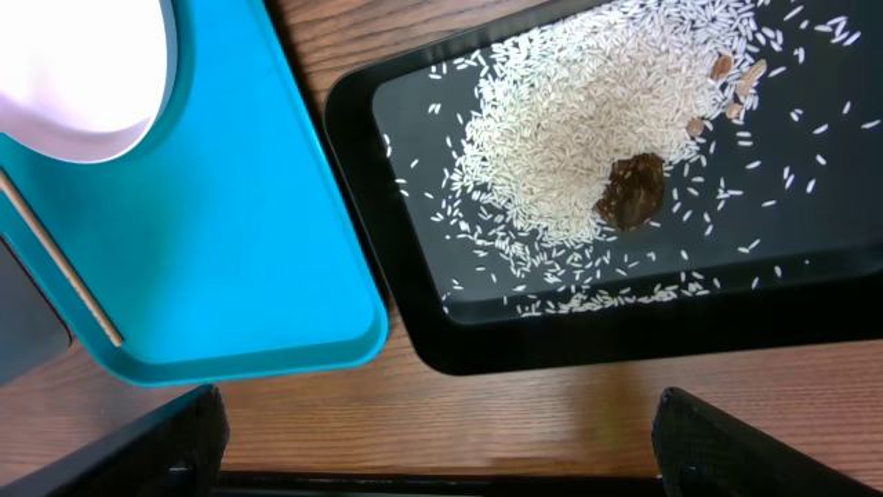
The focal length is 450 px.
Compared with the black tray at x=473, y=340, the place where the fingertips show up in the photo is lower.
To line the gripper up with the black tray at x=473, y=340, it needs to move 2 cm to the right.
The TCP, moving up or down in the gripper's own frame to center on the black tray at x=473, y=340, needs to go 11 cm down.
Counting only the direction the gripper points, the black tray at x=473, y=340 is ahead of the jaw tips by 18 cm.
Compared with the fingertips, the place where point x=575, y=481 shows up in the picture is lower.
